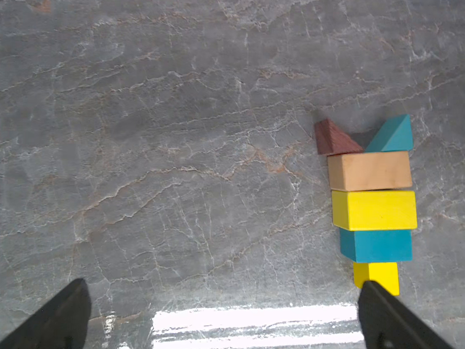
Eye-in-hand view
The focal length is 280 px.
**Question:** Give the along-axis distance from the fingertip plane to the teal bar at <376, 245>. [inches] Roughly is fine.
**Answer:** 4

**Question:** is it lined up with the maroon triangle at <330, 141> within 2 in or not
Answer yes or no.
**Answer:** no

**Question:** how much further does the gripper need to advance to be level with the teal triangle at <393, 137>
[inches] Roughly is fine.
**Answer:** 6

**Question:** If we only count the gripper's forward direction, how far is the maroon triangle at <330, 141> from the fingertips? [inches] Roughly is fine.
**Answer:** 6

**Question:** Teleop check — nudging the hand 8.1 in forward, would it still be short of the yellow bar at <374, 210>? Answer yes or no.
**Answer:** no

**Question:** Moving forward 10 in along where it's aimed, does the hand stay short of the tan bar at <370, 170>? Answer yes or no.
**Answer:** no

**Question:** Sideways distance, fingertips to the yellow bar at <374, 210>? [inches] Roughly is fine. Count right as positive.
**Answer:** 5

